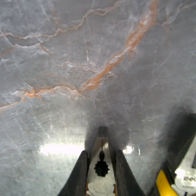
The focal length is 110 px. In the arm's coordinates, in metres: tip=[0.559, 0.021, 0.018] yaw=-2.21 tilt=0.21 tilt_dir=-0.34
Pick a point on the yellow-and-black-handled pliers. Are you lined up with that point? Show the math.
Yellow-and-black-handled pliers: pixel (101, 163)
Where the gripper would land: (100, 157)
Gap right in the picture: about 0.000 m
Gap up in the picture: about 0.006 m (as if seen from straight overhead; perspective puts the point's pixel below the landing spot)
Picture right, in the arm's axes = (cos(yaw), sin(yaw)) = (cos(-2.21), sin(-2.21)) = (-0.597, -0.803)
Picture up, in the arm's axes = (-sin(yaw), cos(yaw)) = (0.803, -0.597)
Move = gap right * picture right + gap up * picture up = 0.000 * (-0.597, -0.803) + 0.006 * (0.803, -0.597) = (0.005, -0.004) m
New position = tip + move = (0.559, 0.021) + (0.005, -0.004) = (0.564, 0.017) m
Distance to move = sqrt(0.005^2 + (-0.004)^2) = 0.006 m
Lined up (within 0.02 m)? 0.006 < 0.02, so yes
